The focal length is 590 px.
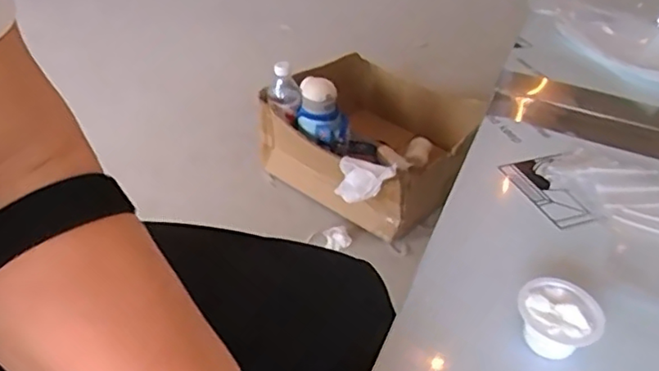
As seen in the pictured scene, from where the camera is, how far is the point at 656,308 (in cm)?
41.5

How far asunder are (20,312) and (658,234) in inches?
18.17

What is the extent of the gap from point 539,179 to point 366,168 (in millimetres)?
533

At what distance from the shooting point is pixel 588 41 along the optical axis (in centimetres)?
81.5

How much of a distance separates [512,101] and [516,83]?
4.0 cm

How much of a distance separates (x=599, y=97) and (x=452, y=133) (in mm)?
605

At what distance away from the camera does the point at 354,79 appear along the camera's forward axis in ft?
4.759

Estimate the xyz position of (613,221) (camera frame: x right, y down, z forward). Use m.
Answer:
(0.240, 0.030, 0.485)

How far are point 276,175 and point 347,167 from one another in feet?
0.726

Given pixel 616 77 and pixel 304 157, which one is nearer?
pixel 616 77

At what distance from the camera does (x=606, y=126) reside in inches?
24.96

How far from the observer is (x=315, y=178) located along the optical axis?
1.179m

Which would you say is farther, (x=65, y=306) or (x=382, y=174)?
(x=382, y=174)

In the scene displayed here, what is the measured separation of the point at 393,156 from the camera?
125.8cm

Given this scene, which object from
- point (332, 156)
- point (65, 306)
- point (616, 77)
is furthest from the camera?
point (332, 156)

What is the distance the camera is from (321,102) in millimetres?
1152

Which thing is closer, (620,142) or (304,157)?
(620,142)

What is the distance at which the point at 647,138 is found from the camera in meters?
0.609

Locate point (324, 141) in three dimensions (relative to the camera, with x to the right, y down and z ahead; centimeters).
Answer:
(-0.8, -8.7, 116.3)

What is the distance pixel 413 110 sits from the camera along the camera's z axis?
1339mm

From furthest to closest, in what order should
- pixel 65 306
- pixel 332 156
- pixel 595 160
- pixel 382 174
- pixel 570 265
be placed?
pixel 332 156, pixel 382 174, pixel 595 160, pixel 570 265, pixel 65 306

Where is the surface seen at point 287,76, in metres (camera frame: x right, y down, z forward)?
(-0.081, -0.215, 1.179)

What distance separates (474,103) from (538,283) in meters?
0.884
